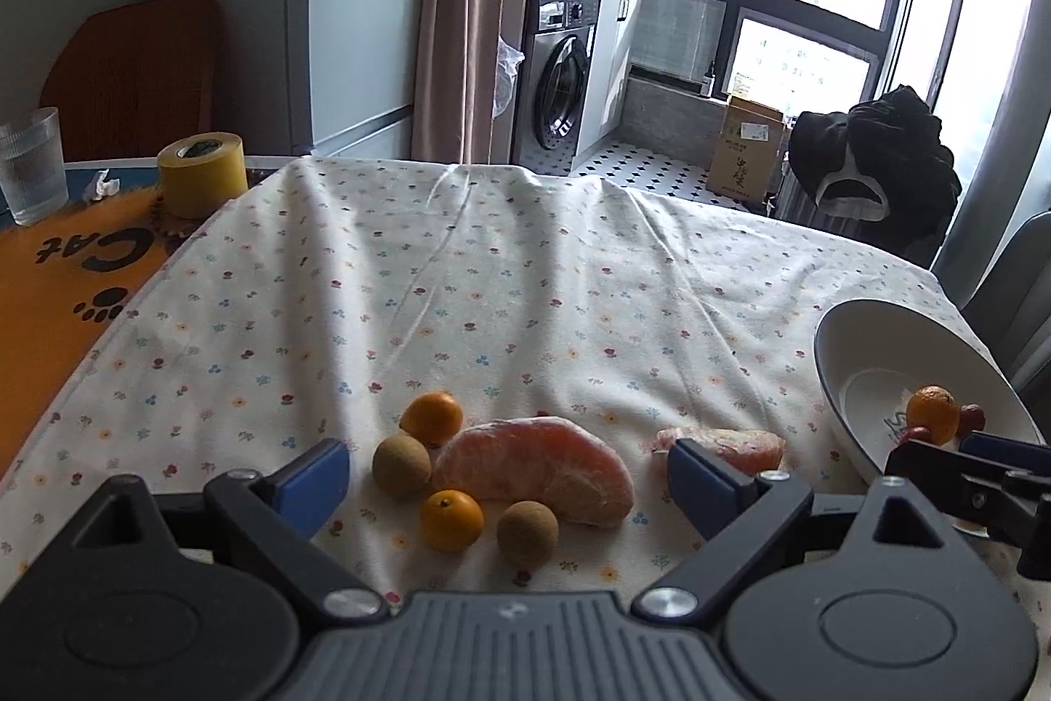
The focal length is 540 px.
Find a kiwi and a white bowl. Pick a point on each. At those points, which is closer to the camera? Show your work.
Kiwi: pixel (400, 466), depth ≈ 22.0 cm
White bowl: pixel (877, 351), depth ≈ 32.6 cm
Compare the depths: 22.0 < 32.6
Closer: kiwi
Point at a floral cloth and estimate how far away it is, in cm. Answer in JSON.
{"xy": [348, 289], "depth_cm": 32.7}
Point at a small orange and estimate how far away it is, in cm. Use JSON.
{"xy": [449, 515], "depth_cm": 20.4}
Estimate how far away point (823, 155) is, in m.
1.051
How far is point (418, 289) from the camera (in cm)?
34.9
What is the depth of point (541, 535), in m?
0.204
